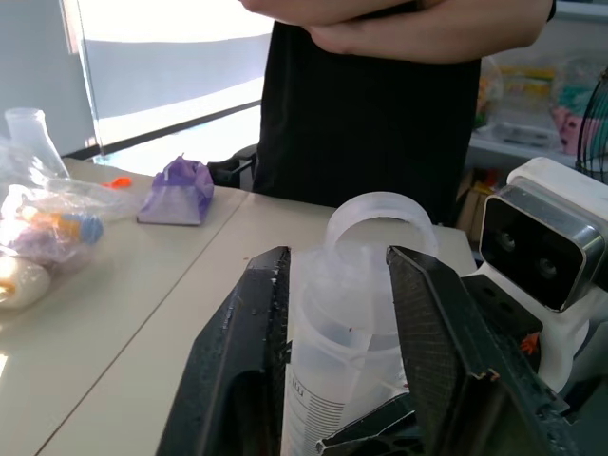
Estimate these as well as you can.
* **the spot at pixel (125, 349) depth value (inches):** 14.7
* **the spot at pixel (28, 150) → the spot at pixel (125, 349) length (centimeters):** 38.0
